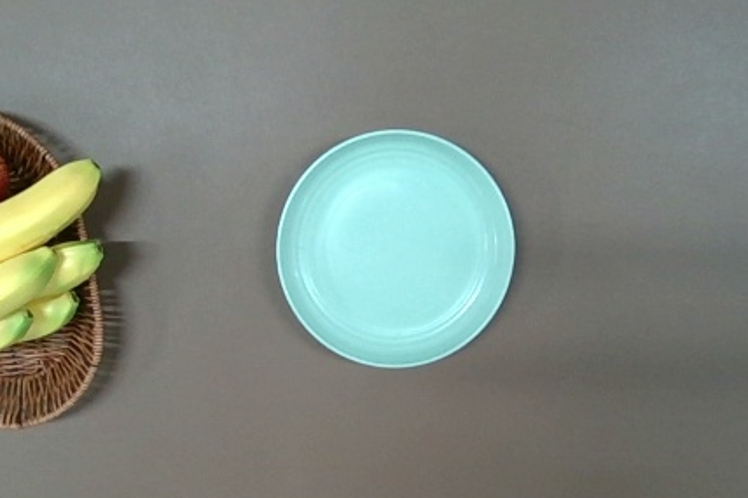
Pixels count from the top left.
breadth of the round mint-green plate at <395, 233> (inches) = 7.7
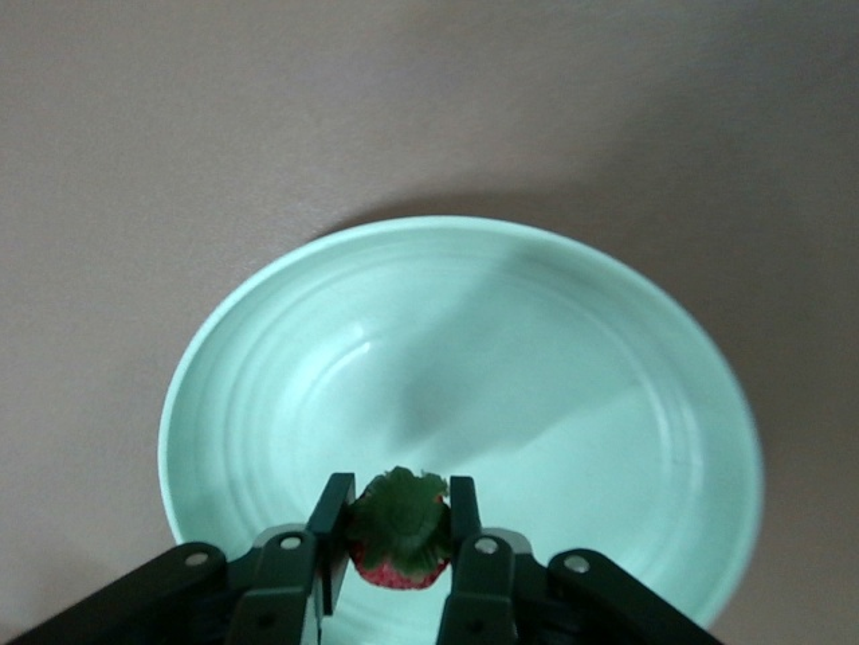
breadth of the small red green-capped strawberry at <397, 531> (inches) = 1.0
